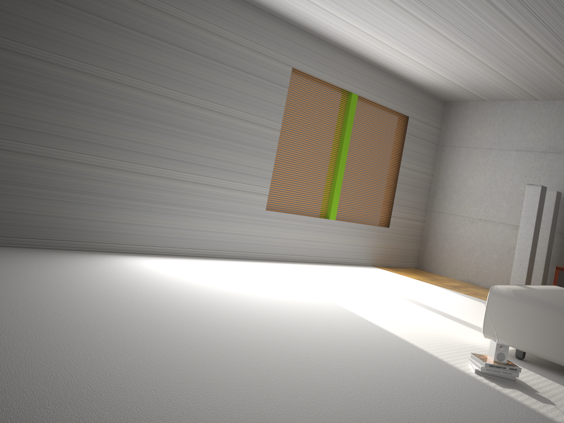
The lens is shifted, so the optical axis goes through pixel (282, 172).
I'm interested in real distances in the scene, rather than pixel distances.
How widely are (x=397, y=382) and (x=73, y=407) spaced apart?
1.78m

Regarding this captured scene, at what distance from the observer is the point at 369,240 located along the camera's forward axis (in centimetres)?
795

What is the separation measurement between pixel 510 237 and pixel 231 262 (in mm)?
4725

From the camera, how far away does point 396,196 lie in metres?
8.34

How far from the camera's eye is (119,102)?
4977 millimetres

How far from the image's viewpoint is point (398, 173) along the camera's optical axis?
8685 mm

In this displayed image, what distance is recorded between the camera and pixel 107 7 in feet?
15.8

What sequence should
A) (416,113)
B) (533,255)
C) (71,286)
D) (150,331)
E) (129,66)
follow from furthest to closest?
(416,113) → (533,255) → (129,66) → (71,286) → (150,331)

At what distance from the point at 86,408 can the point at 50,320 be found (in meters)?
1.05

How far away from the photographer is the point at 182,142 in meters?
5.51

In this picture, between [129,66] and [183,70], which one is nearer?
[129,66]

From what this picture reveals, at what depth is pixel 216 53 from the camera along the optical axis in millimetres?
5686

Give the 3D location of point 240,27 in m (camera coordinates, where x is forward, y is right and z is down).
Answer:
(5.87, -0.50, -1.75)

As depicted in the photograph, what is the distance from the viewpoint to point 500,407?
8.99 ft

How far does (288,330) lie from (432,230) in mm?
6041

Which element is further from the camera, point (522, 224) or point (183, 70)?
point (522, 224)

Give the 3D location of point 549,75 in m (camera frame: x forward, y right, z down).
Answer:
(6.56, 3.61, -1.30)

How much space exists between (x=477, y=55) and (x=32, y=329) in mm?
5856

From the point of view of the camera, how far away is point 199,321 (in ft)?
10.8

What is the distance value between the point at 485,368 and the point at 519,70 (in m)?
4.65

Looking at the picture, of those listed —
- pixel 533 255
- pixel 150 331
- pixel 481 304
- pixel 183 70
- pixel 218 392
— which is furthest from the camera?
pixel 533 255

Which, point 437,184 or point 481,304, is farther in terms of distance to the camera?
point 437,184

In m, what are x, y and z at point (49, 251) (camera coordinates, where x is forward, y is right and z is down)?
(4.60, -2.19, 0.74)
